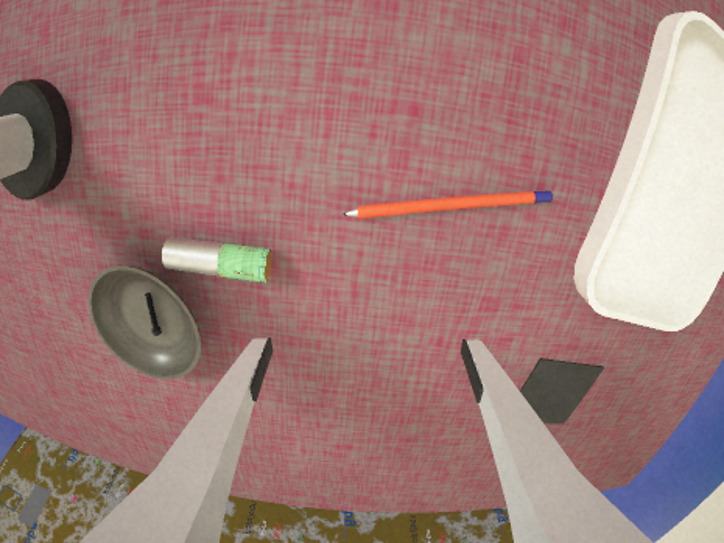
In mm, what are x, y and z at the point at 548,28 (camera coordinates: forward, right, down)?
(163, 108, -141)

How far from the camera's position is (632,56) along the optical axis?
0.16 meters

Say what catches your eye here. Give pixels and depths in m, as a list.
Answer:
- tile (558, 388): 0.284 m
- bolt (153, 315): 0.246 m
- tray (679, 179): 0.196 m
- pen (450, 204): 0.208 m
- battery (217, 259): 0.213 m

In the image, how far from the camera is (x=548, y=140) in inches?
7.67

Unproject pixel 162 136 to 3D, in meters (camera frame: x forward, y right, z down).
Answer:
(0.197, -0.125, -0.083)

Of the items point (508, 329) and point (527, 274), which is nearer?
point (527, 274)

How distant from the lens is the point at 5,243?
231 millimetres

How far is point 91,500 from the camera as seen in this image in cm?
41.0

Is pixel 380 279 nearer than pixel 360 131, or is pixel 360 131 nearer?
pixel 360 131

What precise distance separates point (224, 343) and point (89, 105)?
0.20m

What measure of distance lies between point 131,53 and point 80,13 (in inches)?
2.44

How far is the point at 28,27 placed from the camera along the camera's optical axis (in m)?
0.15

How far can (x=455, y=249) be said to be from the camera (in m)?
0.23

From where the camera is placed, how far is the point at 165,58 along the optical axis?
6.88 inches

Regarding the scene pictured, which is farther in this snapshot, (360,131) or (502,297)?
(502,297)

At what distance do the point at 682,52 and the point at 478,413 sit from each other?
33.4cm

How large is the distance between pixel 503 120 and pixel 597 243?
0.10 m

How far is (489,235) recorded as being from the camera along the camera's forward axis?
0.735 feet
